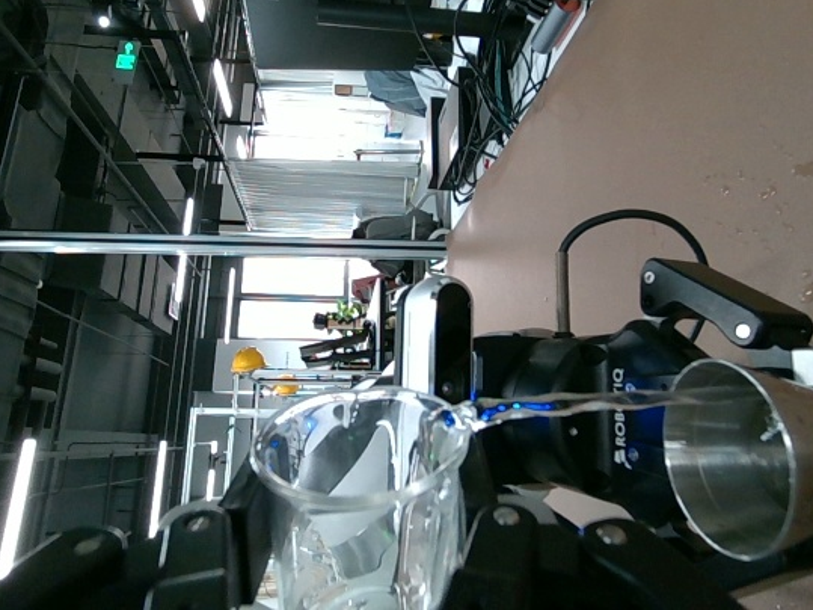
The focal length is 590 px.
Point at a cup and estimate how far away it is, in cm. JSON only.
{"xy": [359, 465], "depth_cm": 16.1}
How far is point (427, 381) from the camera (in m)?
0.294
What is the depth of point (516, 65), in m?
0.973
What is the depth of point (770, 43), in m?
0.378
